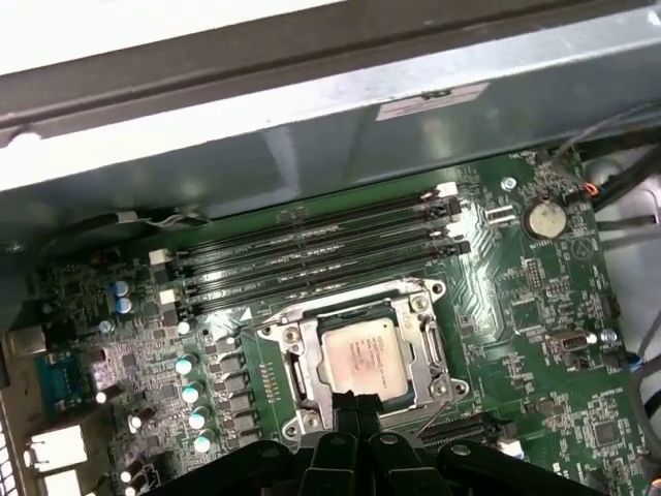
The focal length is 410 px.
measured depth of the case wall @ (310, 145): 0.126 metres.
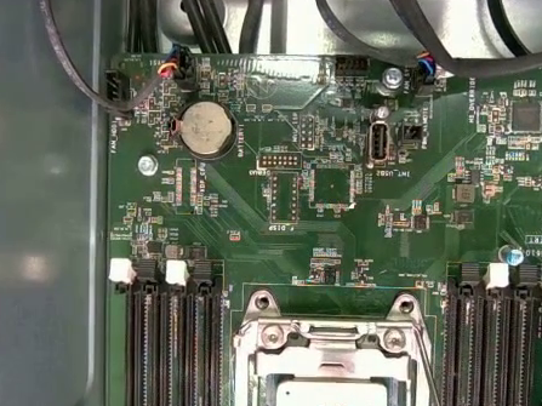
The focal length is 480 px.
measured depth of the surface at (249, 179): 0.190 metres.
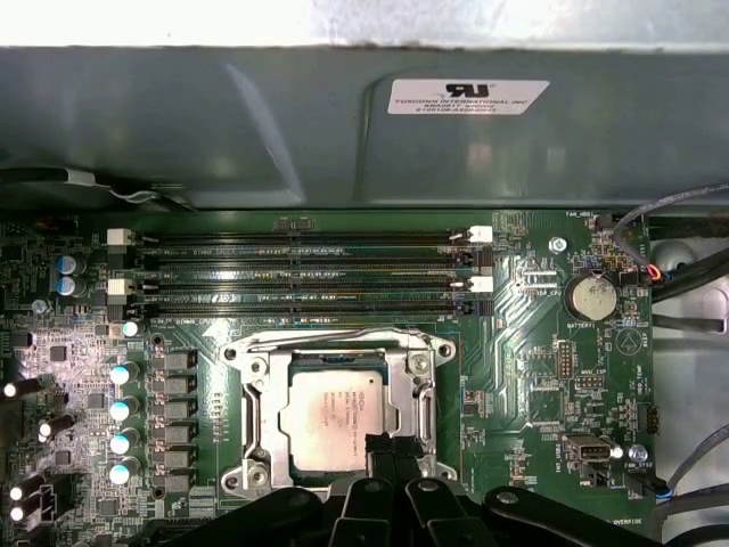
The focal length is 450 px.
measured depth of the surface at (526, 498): 0.105 metres.
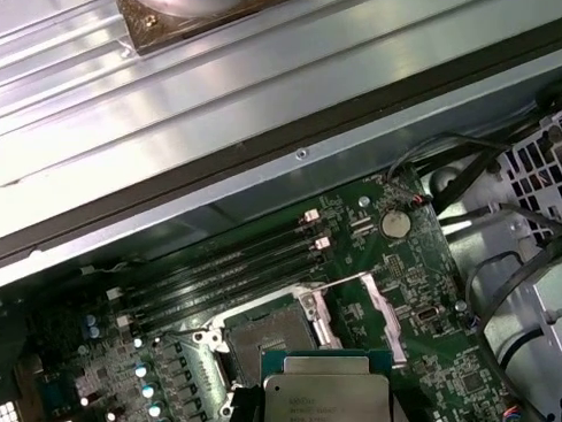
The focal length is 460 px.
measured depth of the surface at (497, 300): 0.261 metres.
